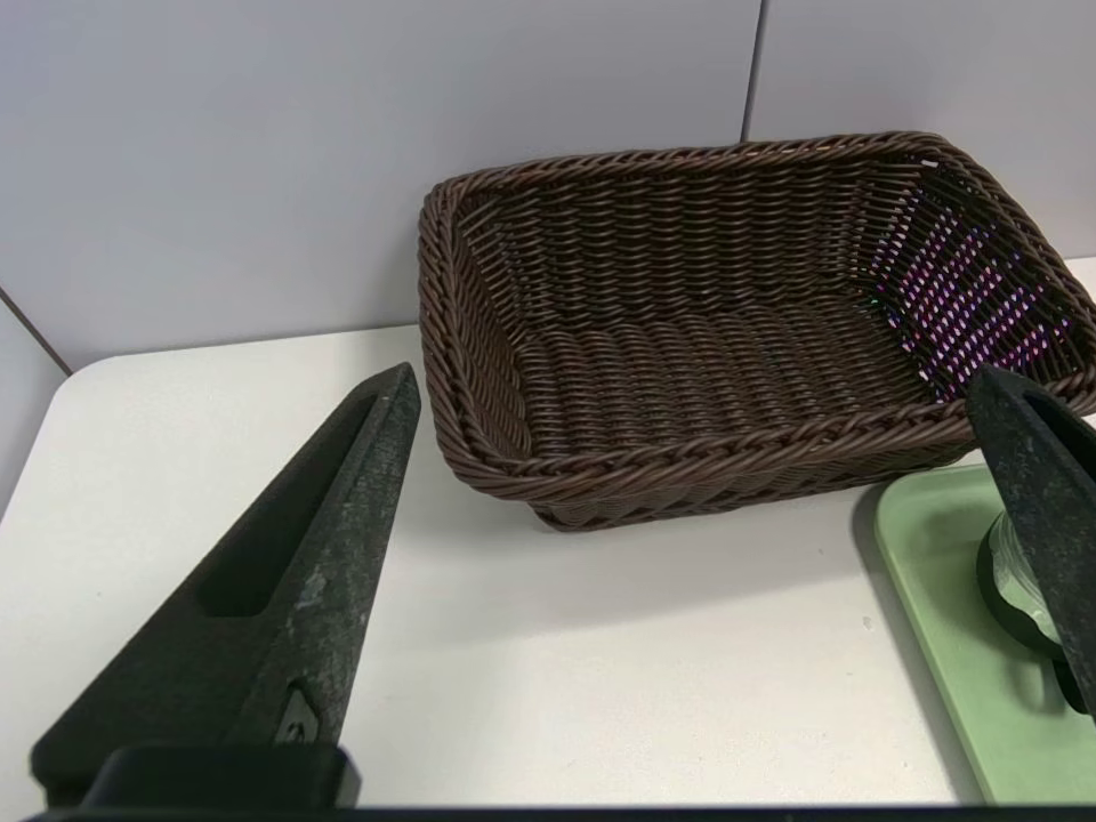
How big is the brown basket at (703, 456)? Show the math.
Real size ≈ 29.9 cm
Edges: (425, 365), (1071, 274)
Size in the image = sqrt((1071 - 425)^2 + (365 - 274)^2) = 652 px
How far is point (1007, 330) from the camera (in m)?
0.372
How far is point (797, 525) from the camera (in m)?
0.371
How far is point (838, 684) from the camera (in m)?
0.323
